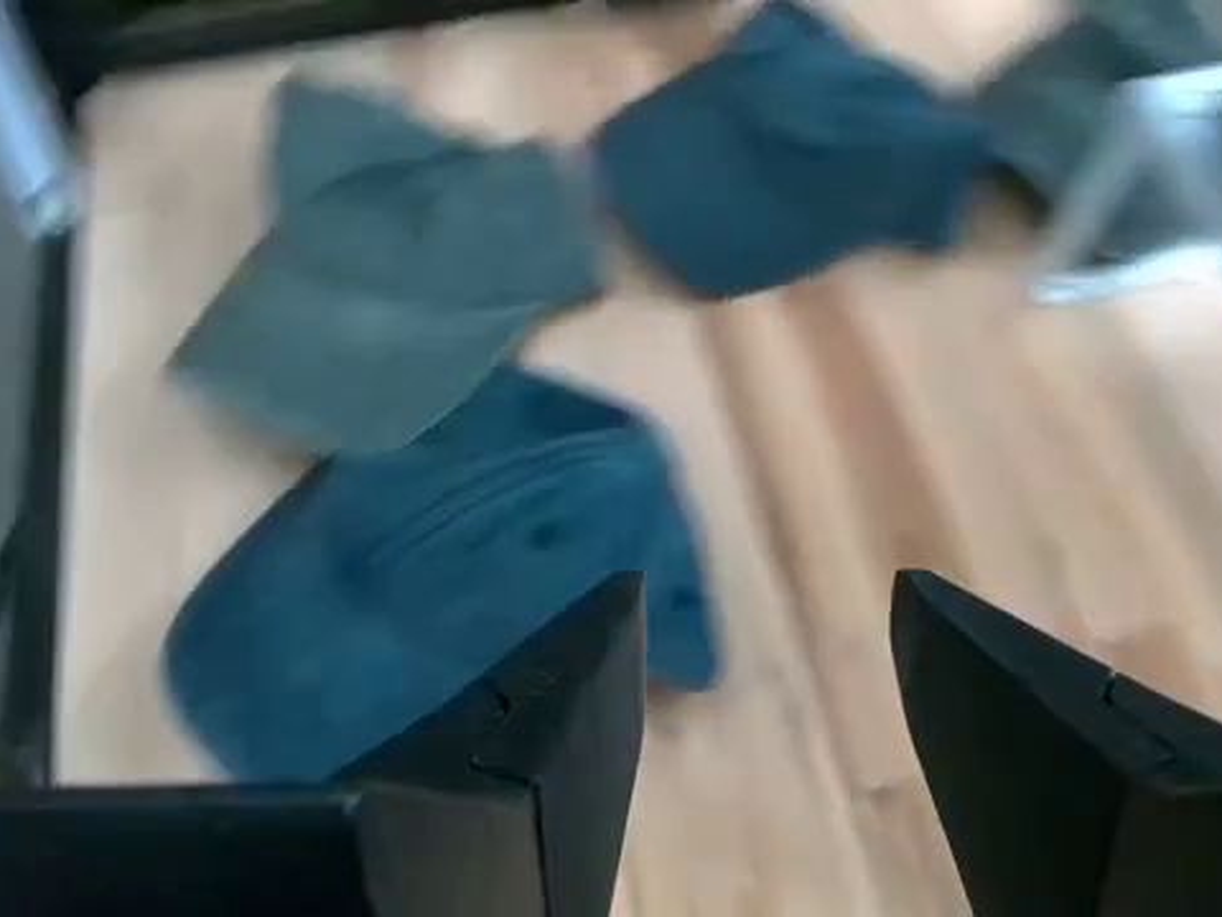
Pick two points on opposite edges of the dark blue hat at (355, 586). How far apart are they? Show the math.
Physical span ≈ 22.9 cm
Endpoints: (171, 631), (681, 509)
Span in the image = √((681 - 171)² + (631 - 509)²) = 524 px
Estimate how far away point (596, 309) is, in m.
0.44
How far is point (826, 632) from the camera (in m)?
0.37
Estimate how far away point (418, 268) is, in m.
0.40
